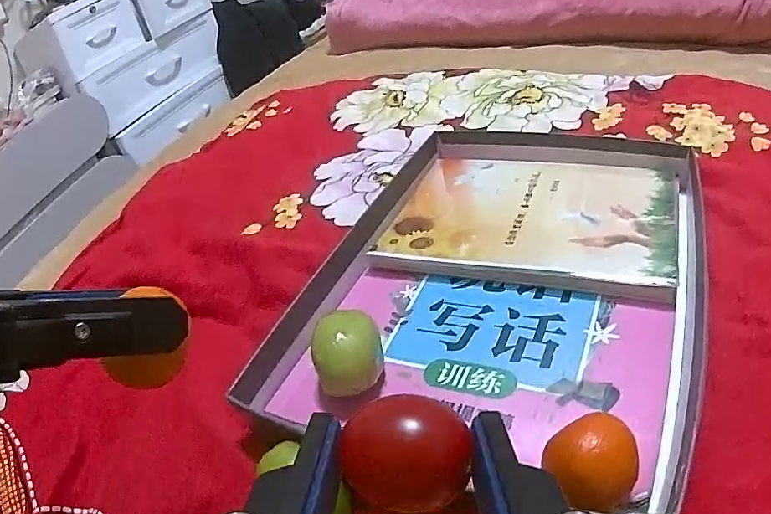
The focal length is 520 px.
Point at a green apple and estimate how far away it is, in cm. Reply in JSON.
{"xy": [346, 353], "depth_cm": 25.9}
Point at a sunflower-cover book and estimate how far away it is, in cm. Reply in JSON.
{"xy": [541, 219], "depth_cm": 34.6}
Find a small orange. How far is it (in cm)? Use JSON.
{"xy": [591, 460], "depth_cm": 18.1}
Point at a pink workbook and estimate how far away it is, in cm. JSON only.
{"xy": [498, 344], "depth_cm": 28.1}
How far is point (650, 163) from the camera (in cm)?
36.4
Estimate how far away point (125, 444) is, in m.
0.284
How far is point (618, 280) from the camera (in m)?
0.281
